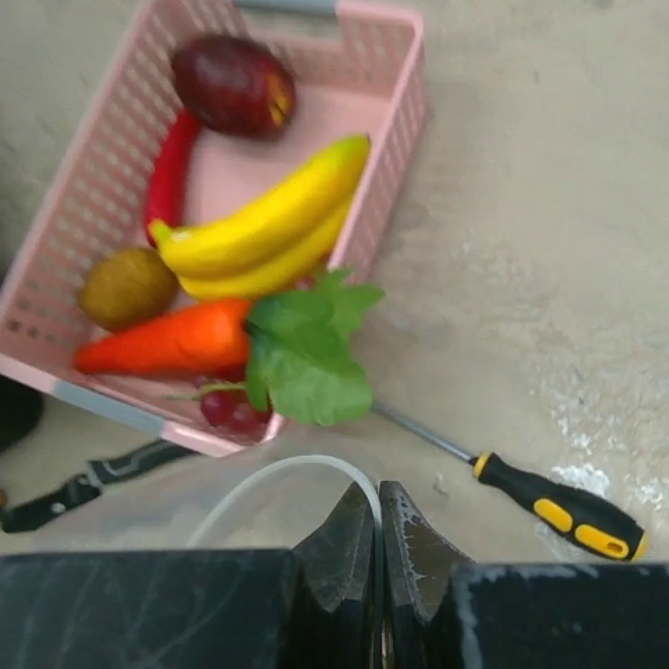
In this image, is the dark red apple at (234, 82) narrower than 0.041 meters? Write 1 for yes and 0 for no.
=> 0
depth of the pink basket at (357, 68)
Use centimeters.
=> Its depth is about 43.4 centimeters.
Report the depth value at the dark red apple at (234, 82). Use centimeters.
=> 41.3 centimeters or so.
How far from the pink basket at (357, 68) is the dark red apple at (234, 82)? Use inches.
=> approx 3.5 inches
